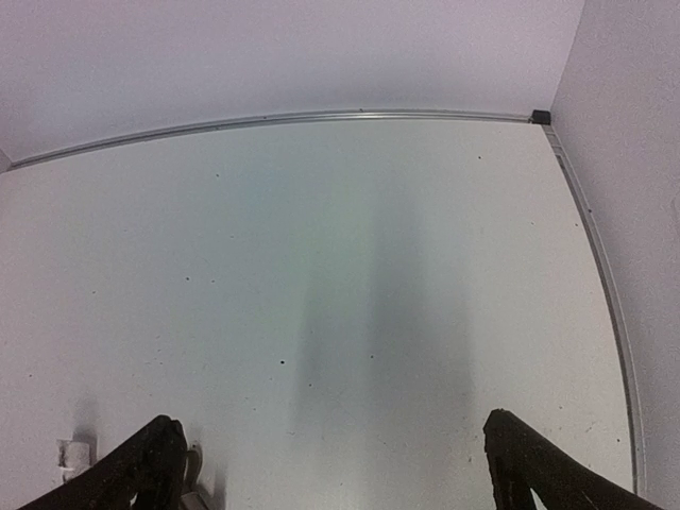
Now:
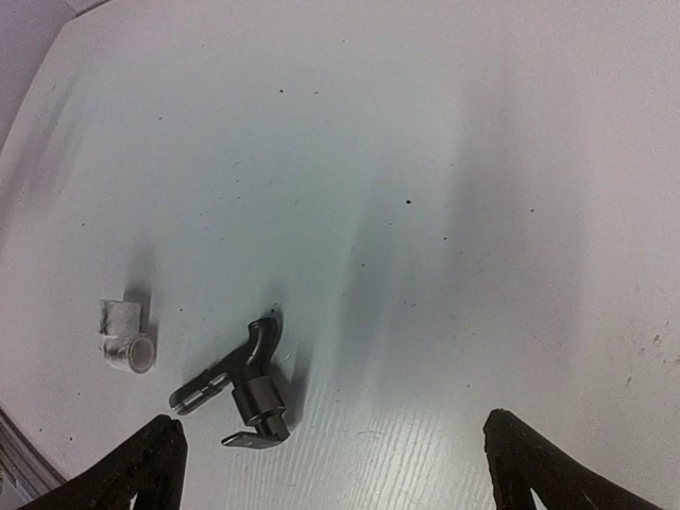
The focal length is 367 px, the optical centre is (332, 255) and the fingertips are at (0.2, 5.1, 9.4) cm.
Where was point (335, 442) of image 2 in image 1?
out of view
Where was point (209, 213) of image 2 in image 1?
[139, 374]
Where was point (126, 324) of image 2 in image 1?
[80, 459]
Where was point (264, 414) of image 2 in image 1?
out of view
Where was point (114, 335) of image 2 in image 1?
[71, 467]
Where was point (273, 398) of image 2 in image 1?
[201, 507]
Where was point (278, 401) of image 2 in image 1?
[206, 508]
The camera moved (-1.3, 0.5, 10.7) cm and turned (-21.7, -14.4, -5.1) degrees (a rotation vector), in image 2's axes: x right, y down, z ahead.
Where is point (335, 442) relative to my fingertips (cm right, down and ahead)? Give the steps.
Same point in image 1: out of view, so can't triangulate
Depth by eye ≈ 22.0 cm
Right of the camera ≈ 0.2 cm
Down from the camera ≈ 12.3 cm
Offset = (right, down, depth) - fingertips = (0.2, 12.3, 22.0) - (0.2, 5.1, 9.4) = (0.0, 7.2, 12.6) cm
Would closing now pinch that exact spot? no
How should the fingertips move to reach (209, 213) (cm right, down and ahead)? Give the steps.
Same point in image 1: (139, 374)
Lens distortion: too large to triangulate
Depth by eye ≈ 28.3 cm
Right of the camera ≈ -9.9 cm
Down from the camera ≈ -3.4 cm
Offset = (right, down, depth) - fingertips = (-9.9, -3.4, 28.3) - (0.2, 5.1, 9.4) = (-10.1, -8.5, 18.9) cm
Would closing now pinch that exact spot? no
